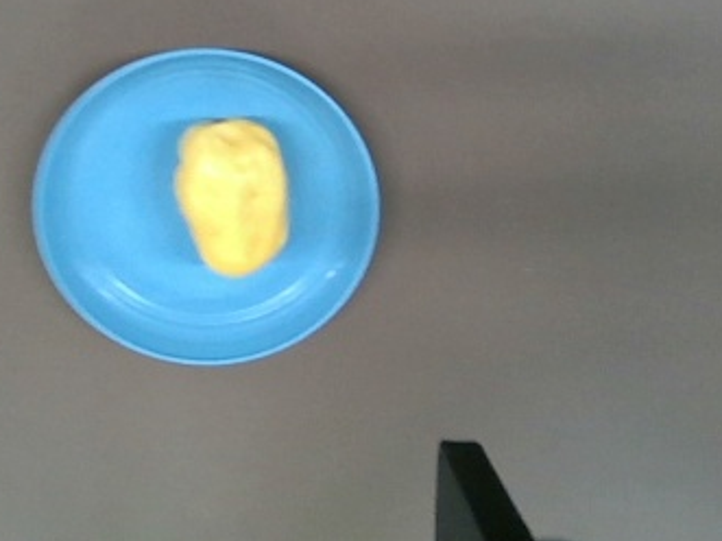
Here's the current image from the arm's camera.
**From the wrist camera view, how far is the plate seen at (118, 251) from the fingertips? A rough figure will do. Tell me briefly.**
That's about 353 mm.

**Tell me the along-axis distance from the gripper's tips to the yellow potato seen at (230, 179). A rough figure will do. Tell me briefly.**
The yellow potato seen at (230, 179) is 285 mm ahead.

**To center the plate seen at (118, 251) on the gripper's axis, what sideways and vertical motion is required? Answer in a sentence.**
It's 66 mm to the left and 41 mm down in the gripper's frame.

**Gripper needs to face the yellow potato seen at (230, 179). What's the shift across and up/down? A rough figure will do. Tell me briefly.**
Go 2 mm to the right and 12 mm up.

